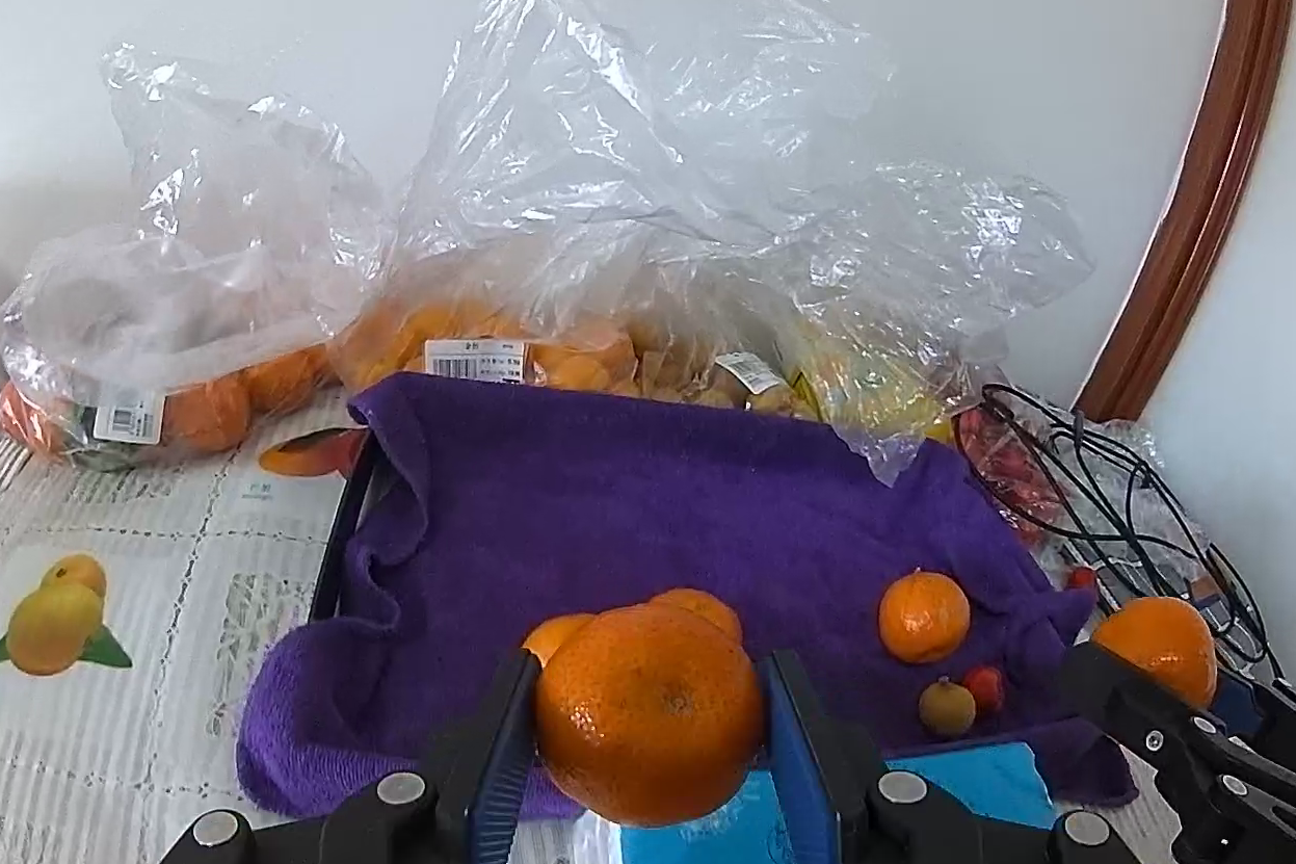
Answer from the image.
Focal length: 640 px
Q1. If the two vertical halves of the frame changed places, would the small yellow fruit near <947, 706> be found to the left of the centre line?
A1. yes

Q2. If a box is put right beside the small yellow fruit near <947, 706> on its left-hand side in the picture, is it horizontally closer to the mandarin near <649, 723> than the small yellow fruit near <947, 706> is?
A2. yes

